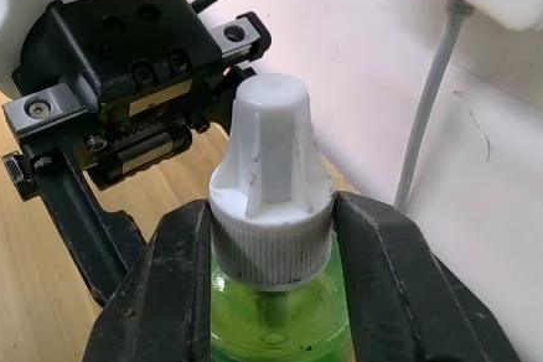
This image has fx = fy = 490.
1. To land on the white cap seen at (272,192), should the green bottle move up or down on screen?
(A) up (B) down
A
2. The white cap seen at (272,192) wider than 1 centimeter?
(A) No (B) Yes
B
